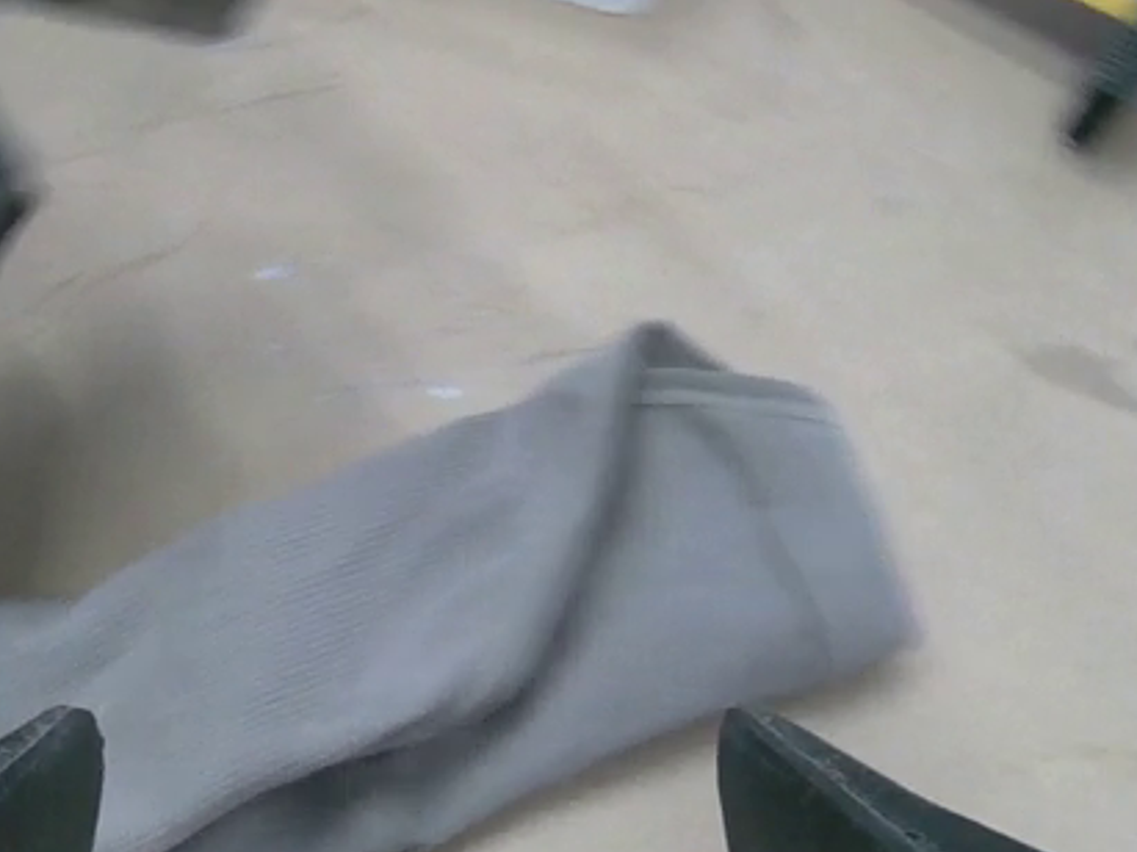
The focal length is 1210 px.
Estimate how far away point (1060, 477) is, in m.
0.269
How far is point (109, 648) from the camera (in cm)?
23.3
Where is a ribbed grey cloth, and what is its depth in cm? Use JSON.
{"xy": [598, 568], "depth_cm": 24.4}
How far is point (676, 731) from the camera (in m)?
0.242
